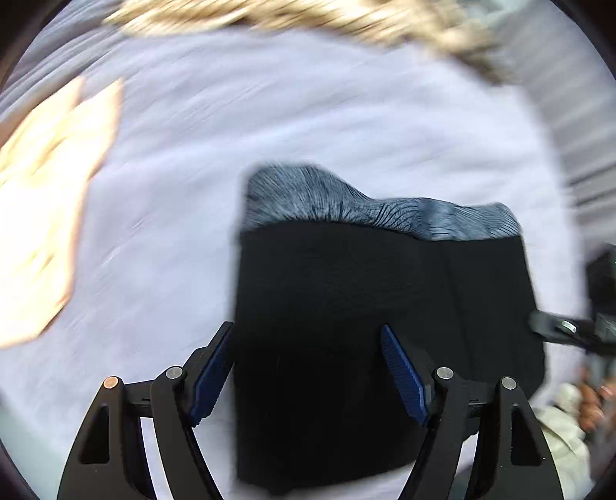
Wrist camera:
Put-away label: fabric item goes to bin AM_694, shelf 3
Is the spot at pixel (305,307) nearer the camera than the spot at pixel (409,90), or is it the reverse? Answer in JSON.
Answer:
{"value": "spot at pixel (305,307)"}
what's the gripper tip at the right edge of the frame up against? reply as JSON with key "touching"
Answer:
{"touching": "black fabric item"}
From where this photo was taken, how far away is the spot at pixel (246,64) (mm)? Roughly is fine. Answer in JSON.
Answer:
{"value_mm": 186}
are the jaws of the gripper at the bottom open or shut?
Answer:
open
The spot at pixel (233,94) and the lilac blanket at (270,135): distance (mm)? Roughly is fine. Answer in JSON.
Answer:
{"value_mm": 65}
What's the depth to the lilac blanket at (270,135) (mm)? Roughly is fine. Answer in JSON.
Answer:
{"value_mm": 189}
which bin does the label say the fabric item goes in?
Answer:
bin AM_694
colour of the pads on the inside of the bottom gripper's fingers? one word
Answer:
Blue
